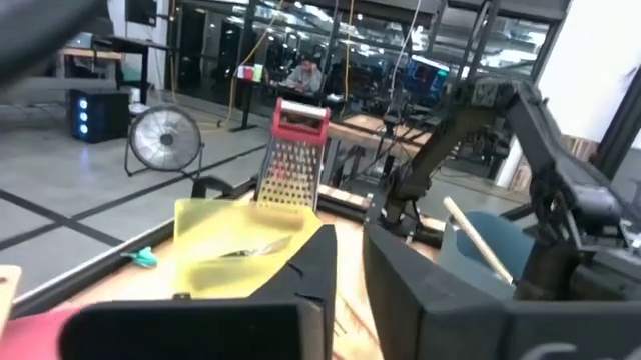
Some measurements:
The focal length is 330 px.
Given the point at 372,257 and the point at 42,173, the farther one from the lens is the point at 42,173.
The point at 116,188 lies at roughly 2.42 metres from the camera.
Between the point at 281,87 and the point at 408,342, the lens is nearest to the point at 408,342.
